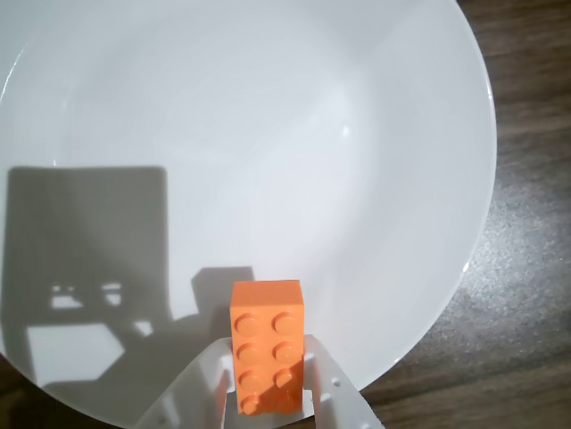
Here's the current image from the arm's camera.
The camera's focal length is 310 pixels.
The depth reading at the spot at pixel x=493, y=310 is 12 cm.
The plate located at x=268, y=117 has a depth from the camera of 12 cm.
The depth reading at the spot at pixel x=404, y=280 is 10 cm.
